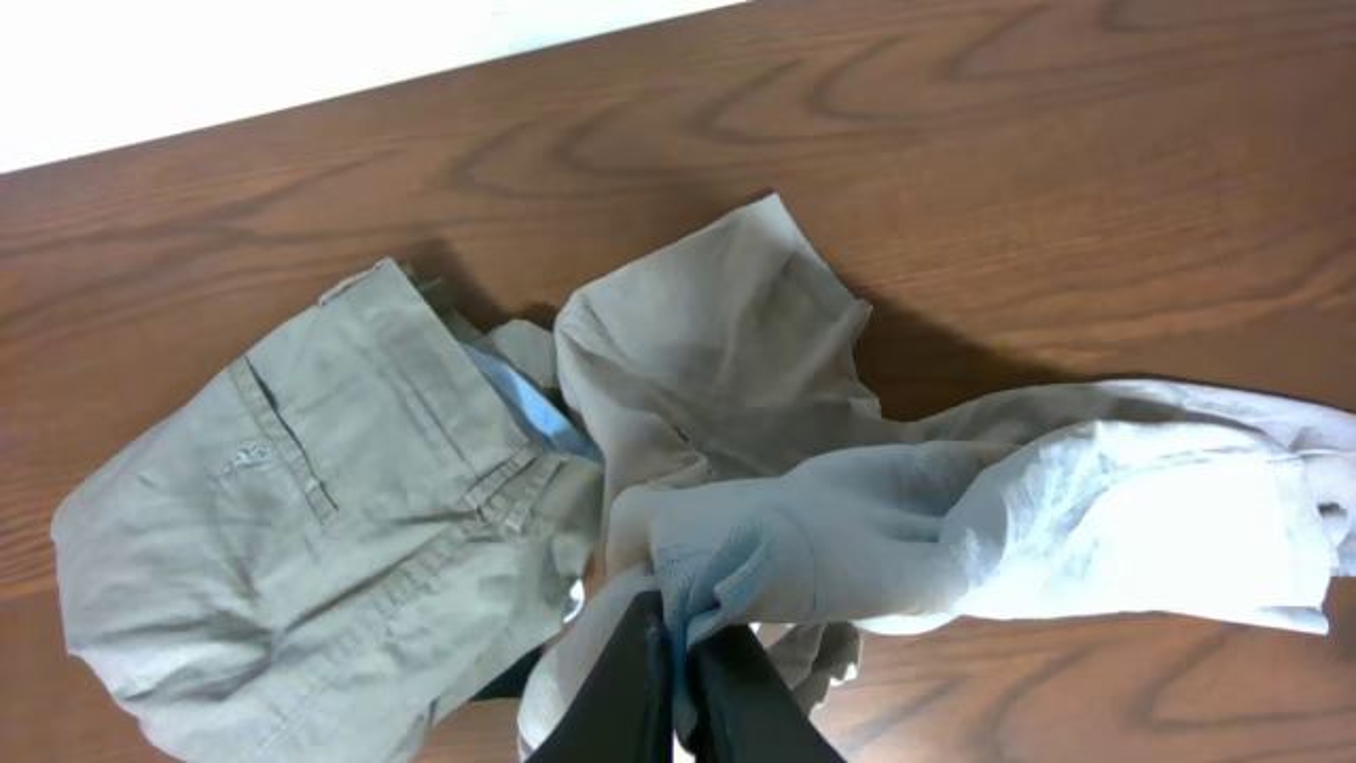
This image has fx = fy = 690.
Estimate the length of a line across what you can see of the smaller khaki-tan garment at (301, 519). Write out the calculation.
Real span: about 23.4 cm
Edge pixels: (197, 395), (456, 703)
Span in pixels = sqrt((456 - 197)^2 + (703 - 395)^2) = 402 px
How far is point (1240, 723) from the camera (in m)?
0.422
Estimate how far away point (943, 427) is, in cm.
46.1
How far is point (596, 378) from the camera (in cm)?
45.0
